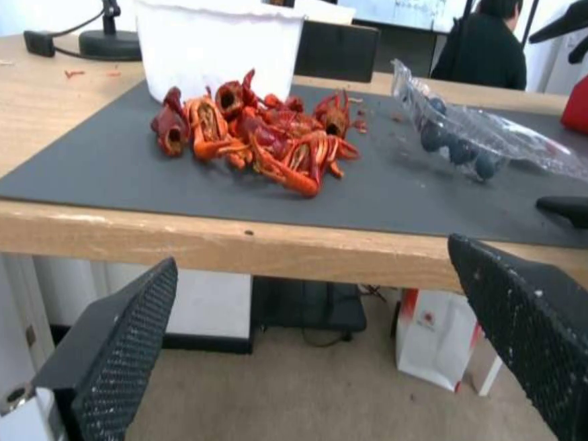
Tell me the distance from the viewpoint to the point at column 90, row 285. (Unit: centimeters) 96.2
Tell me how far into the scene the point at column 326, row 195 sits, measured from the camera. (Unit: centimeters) 26.4
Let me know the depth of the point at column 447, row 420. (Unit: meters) 1.068
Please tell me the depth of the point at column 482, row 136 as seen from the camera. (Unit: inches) 12.7
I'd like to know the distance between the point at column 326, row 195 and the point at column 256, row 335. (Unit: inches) 41.0
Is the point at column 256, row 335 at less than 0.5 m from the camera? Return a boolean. False
